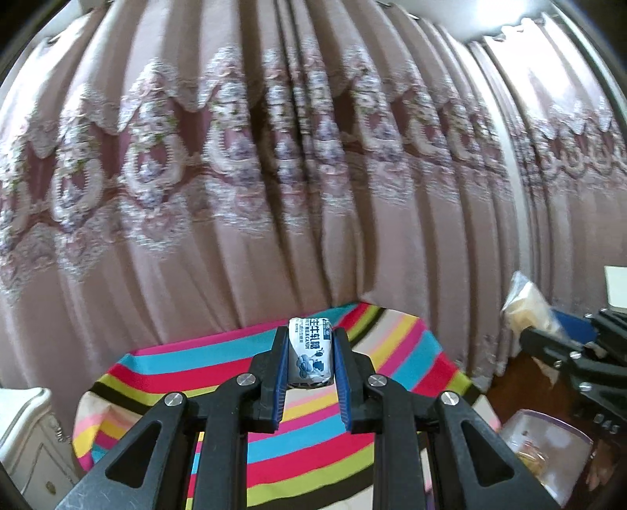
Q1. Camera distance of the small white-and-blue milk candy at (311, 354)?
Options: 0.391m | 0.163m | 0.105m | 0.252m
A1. 0.105m

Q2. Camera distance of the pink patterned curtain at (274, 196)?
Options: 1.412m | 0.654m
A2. 0.654m

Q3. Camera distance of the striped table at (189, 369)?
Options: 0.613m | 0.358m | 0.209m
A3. 0.613m

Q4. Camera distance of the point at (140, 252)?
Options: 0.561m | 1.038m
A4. 0.561m

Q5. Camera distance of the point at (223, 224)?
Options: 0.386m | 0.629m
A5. 0.629m

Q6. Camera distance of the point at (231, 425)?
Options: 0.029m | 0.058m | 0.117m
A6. 0.058m

